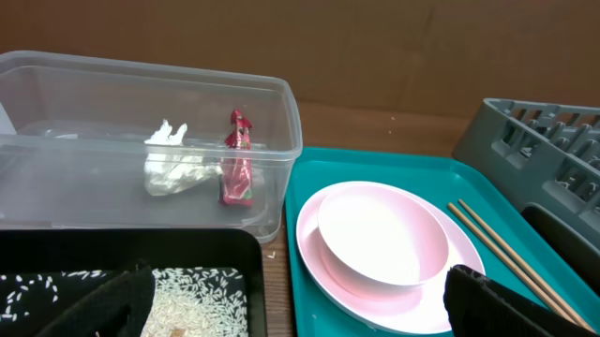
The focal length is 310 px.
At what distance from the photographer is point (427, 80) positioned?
62.1 centimetres

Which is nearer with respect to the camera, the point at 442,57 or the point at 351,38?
the point at 351,38

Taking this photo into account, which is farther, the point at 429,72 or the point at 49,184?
the point at 429,72

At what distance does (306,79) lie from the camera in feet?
1.94

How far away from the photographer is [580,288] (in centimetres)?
30.8

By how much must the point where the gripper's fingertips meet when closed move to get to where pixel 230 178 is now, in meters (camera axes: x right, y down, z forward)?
(-0.059, -0.026, 0.163)

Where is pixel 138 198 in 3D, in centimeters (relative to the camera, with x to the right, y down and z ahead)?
(-14.1, 2.6, 26.3)

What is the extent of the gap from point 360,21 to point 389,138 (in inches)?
8.48

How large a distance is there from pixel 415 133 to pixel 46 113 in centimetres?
57.1

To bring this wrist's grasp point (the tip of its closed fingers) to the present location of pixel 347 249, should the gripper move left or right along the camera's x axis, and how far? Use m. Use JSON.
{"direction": "right", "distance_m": 0.045}

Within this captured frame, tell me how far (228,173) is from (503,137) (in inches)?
16.04

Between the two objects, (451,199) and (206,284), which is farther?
(451,199)

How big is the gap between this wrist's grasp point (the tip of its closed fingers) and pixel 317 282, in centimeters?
16.9

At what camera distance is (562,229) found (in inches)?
13.93

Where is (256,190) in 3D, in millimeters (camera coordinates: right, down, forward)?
(-40, 19, 272)

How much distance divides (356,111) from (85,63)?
1.478 ft

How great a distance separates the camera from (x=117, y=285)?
0.08m

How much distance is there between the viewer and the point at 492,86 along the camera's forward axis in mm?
644

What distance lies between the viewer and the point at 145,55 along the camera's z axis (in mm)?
542

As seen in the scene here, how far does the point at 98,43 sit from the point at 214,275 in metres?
0.49

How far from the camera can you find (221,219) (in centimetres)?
28.8

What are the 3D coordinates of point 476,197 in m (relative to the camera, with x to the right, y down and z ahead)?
(0.248, 0.039, 0.428)

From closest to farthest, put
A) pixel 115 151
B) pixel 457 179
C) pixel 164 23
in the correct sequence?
pixel 115 151, pixel 457 179, pixel 164 23

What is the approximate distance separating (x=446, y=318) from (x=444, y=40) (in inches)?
20.37

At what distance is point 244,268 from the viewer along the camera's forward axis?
0.877 feet

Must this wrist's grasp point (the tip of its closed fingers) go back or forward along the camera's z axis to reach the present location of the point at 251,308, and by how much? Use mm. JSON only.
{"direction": "forward", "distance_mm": 145}

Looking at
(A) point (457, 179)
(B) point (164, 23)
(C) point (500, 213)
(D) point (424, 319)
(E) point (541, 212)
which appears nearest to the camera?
(D) point (424, 319)
